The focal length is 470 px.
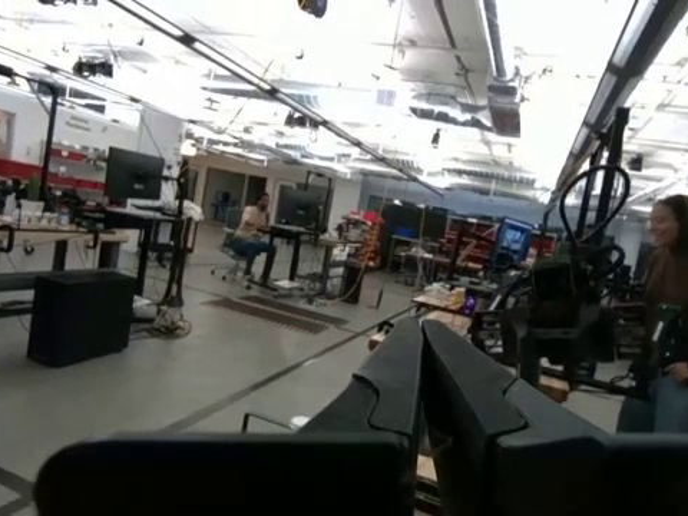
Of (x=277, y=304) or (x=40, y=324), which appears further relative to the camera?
(x=277, y=304)

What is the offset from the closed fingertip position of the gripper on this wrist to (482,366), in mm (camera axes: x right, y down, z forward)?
(3, -2, -31)

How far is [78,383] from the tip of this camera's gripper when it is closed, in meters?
3.338

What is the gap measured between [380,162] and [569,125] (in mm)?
2158

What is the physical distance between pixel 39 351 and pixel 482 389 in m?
3.669

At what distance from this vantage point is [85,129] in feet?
17.208

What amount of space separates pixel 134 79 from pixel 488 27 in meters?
4.078

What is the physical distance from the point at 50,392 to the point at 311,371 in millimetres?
1687

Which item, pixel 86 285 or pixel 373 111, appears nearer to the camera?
pixel 86 285

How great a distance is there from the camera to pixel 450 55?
4398 mm

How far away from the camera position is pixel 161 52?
17.639 feet

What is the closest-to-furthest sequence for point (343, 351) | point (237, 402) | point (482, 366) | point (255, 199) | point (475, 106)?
point (482, 366) < point (237, 402) < point (343, 351) < point (475, 106) < point (255, 199)

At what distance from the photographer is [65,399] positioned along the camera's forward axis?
2718 millimetres

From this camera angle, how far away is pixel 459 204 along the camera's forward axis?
5397 mm

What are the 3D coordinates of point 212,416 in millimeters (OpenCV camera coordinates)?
(-760, 928, 2781)

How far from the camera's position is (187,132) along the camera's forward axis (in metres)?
5.697

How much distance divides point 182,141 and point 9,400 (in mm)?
3720

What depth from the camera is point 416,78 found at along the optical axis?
4.959 m

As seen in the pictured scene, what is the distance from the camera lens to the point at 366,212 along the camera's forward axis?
5651 mm

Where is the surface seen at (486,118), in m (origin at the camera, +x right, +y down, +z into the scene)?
(1.618, -1.580, 5.123)

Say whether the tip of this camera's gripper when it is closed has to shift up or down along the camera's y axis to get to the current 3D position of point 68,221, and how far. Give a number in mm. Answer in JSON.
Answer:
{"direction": "up", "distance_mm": 284}

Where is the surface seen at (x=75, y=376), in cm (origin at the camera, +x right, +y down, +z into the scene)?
(-165.7, 73.5, 301.1)

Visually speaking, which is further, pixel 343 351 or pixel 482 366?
pixel 343 351

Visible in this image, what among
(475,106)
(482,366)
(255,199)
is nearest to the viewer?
(482,366)

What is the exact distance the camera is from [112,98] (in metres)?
5.381

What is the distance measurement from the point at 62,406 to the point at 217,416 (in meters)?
0.808

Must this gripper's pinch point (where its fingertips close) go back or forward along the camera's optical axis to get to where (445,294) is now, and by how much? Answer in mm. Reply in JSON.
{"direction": "forward", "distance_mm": 2213}
